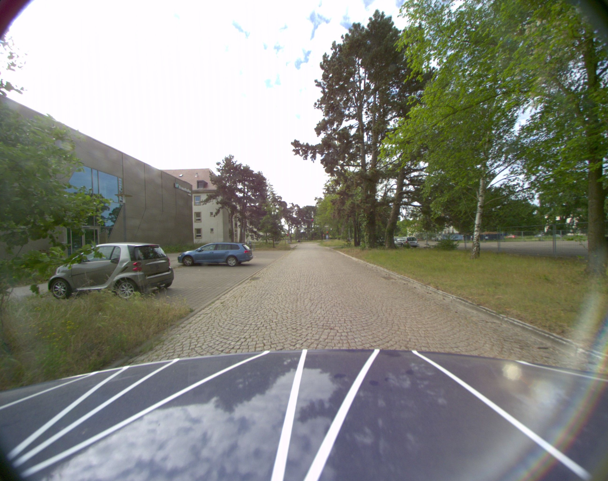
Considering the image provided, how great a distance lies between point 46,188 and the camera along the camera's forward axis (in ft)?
11.2

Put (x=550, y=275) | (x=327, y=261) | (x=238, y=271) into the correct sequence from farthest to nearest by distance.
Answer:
(x=327, y=261) > (x=238, y=271) > (x=550, y=275)

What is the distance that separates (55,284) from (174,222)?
24.9 metres

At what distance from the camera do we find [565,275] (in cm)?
672

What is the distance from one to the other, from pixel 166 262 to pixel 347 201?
19225mm

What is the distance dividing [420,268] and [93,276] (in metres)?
10.9

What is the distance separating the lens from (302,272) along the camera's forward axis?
10917 millimetres

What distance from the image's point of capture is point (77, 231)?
13.3 feet

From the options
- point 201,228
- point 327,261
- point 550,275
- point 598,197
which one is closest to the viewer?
point 598,197

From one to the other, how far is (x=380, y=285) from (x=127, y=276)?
7.63 metres

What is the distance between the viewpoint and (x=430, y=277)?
7381 millimetres

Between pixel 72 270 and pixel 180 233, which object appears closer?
pixel 72 270

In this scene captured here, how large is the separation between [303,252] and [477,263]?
58.8ft

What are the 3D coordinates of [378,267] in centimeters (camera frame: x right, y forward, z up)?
(380, 1114, -131)

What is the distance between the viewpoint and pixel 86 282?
5.74m

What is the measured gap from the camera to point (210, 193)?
44700mm

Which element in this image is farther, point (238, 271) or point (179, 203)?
point (179, 203)

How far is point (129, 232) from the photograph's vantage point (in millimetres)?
21050

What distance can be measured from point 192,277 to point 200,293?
3.24m

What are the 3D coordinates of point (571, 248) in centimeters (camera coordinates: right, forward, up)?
(674, 541, -14)

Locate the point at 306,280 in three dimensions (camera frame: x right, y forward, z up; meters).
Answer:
(0.04, 8.81, -1.53)

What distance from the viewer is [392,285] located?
311 inches

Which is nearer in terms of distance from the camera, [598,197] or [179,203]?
[598,197]
